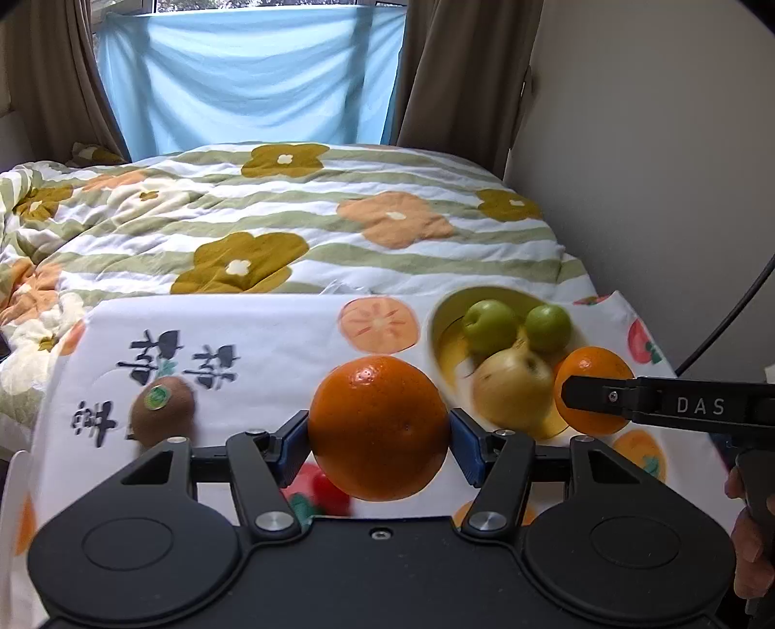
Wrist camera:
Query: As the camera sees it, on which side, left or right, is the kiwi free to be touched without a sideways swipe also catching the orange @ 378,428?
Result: left
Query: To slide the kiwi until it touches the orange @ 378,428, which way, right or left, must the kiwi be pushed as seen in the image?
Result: right
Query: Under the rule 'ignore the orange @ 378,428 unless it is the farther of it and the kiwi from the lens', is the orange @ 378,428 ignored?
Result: yes
